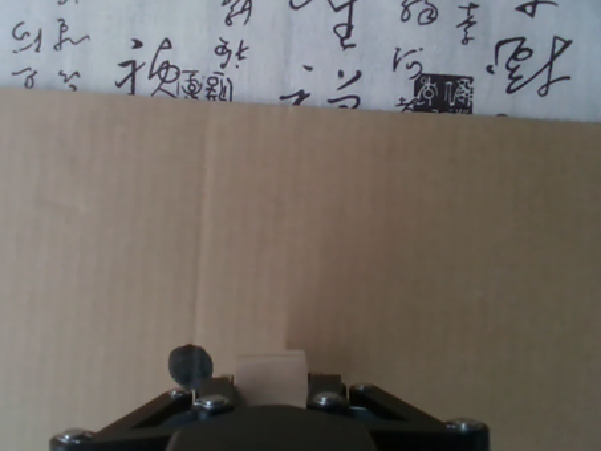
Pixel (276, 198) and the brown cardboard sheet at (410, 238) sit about 2.7 in from each other.
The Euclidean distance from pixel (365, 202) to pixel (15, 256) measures 6.9 in.
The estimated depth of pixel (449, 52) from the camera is 12.2 in.
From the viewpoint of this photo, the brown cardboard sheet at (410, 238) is 11.8 in away.
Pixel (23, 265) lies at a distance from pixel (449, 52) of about 9.4 in.
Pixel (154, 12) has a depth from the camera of 12.0 in.
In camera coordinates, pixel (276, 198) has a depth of 11.7 in.
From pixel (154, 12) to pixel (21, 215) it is 4.8 in.
